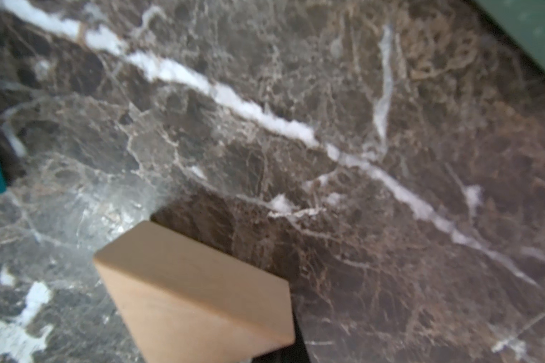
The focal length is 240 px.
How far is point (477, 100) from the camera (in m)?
0.085
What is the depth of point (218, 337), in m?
0.071
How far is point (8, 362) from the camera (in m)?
0.101
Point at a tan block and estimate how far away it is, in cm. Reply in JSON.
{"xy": [205, 311], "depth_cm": 6.8}
